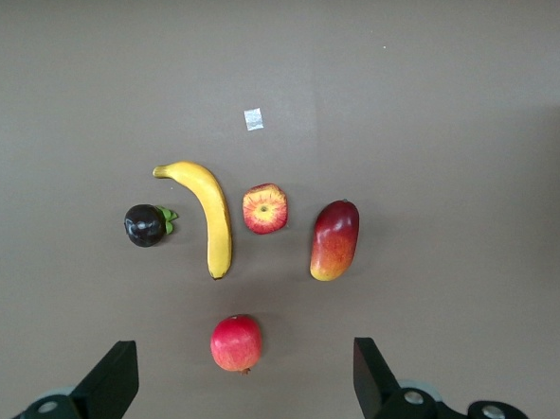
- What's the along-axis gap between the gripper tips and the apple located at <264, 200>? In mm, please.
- 341 millimetres forward.
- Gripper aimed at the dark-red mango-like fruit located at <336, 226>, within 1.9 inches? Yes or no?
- no
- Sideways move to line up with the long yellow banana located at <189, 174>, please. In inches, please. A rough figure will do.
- 4 inches to the left or so.
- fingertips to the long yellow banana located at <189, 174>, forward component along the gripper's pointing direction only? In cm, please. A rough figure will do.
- Around 37 centimetres forward.
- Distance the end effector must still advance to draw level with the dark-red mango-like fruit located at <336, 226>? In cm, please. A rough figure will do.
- It's 35 centimetres.
